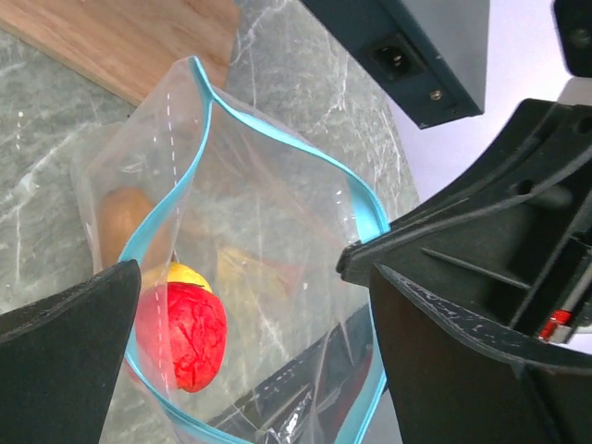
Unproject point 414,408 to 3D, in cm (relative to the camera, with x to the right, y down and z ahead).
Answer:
(3.0, 4.8, 10.4)

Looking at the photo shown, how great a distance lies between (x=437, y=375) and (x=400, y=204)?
0.720m

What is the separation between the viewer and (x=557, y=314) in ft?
0.566

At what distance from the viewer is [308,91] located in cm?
64.3

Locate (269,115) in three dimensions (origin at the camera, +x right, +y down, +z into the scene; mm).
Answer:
(-38, -149, 557)

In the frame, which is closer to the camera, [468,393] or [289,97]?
[468,393]

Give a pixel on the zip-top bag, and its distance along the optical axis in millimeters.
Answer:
(286, 231), 530 millimeters

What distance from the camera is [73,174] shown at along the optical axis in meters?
0.341

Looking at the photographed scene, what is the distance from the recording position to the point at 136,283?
0.465 feet

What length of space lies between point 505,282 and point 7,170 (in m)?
0.351

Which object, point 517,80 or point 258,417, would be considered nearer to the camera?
point 258,417

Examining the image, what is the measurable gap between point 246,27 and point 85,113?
29.5 cm

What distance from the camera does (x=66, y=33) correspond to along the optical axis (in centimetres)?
35.0

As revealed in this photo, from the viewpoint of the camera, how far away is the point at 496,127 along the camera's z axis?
0.751m

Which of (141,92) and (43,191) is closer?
(43,191)

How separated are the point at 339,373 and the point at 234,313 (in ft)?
0.633

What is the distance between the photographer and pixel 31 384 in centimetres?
7.9

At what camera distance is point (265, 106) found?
556 mm
